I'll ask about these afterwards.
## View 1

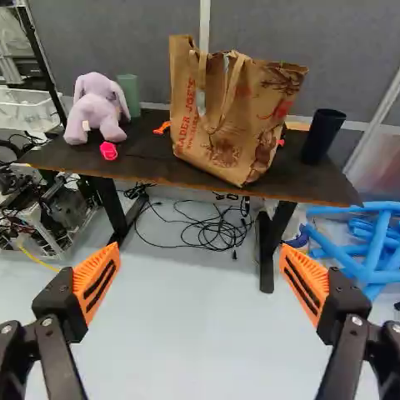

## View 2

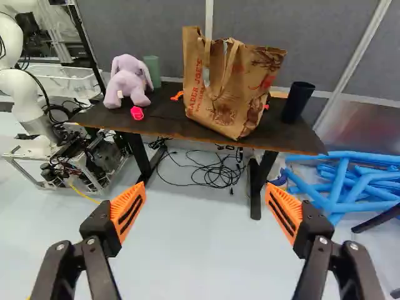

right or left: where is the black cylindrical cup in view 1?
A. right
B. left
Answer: A.
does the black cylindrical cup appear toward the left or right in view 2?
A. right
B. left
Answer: A.
